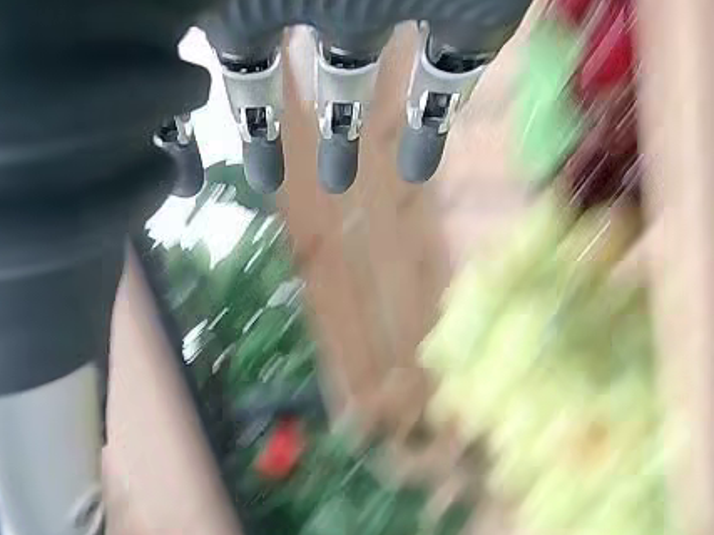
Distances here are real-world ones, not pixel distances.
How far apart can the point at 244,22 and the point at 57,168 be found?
0.063 metres

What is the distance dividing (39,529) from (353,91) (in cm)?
14.0

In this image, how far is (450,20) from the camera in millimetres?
98

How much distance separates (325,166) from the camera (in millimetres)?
199

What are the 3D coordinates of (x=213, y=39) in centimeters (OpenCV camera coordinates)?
(-3.3, -5.2, 12.3)

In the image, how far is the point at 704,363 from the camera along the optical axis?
191 millimetres

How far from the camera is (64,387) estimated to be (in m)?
0.060

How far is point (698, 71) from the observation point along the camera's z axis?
0.160 meters

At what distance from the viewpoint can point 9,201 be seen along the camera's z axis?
0.046m

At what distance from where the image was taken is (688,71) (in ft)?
0.524

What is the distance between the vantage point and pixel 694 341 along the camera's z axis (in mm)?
187

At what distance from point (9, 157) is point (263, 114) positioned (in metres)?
0.134

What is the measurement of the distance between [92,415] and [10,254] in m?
0.028

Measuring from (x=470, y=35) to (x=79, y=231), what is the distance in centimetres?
8.3

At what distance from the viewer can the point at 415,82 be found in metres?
0.145

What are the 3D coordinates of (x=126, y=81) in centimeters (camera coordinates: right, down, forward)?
(-2.2, -1.8, 5.0)

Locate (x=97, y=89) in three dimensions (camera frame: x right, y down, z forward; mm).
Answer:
(-24, -17, 47)

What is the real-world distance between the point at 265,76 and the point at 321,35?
2.8cm
